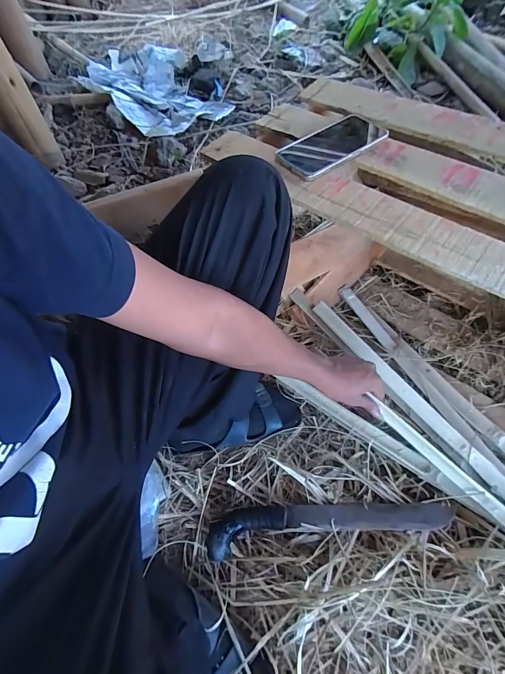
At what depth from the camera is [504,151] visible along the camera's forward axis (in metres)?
0.467

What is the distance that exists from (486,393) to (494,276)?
32.2 cm

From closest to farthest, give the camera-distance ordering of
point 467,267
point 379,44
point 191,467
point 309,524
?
point 467,267
point 309,524
point 191,467
point 379,44

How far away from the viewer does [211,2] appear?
132.3cm

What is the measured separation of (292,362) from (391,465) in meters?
0.313

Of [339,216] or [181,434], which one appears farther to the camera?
[181,434]

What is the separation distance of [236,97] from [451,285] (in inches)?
35.69

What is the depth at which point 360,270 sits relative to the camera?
71.4 cm

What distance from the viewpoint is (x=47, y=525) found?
11.90 inches

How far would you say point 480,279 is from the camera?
0.367 m

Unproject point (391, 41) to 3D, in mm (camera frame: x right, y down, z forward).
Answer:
(484, -1032, 1172)

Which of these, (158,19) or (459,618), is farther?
(158,19)

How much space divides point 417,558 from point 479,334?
1.320 feet

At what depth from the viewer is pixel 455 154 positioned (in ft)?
1.579

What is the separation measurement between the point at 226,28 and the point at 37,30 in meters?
0.672

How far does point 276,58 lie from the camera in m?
1.215

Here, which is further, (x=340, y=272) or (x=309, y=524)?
(x=340, y=272)

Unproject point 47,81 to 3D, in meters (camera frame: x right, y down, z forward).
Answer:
(-0.682, -0.850, 1.115)

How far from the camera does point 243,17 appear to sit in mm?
1304

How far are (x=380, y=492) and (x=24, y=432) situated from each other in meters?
0.513

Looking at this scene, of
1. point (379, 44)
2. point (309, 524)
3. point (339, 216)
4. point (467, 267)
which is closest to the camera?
point (467, 267)

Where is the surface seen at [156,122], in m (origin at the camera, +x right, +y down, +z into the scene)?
(-0.294, -0.657, 1.030)

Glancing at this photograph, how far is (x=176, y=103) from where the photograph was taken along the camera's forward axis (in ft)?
3.474
